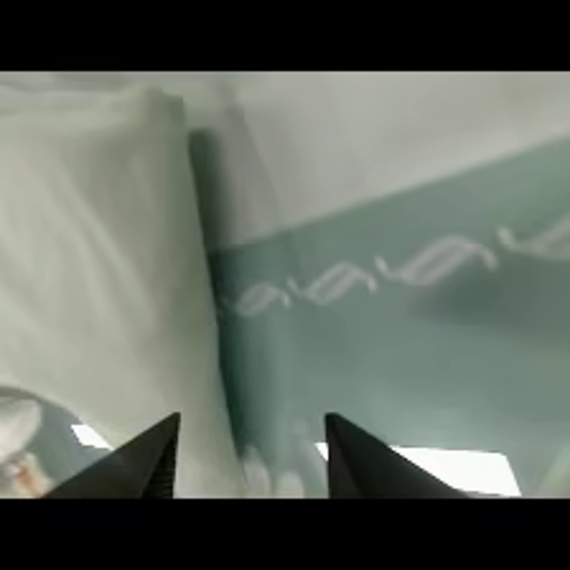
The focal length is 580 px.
In this image, the depth of point (187, 354) is roughly 22.0 centimetres.
The estimated depth of point (329, 143) from the camera is 15.9 centimetres.
The 3D distance between point (357, 395) and point (311, 222) comes to 5.8 centimetres.
The actual distance between point (189, 153) and point (329, 143) is close to 6.0 centimetres.
The nearer to the camera, of point (189, 153) and point (456, 118), is point (456, 118).
The camera depth at point (357, 395) is 18.9 centimetres.
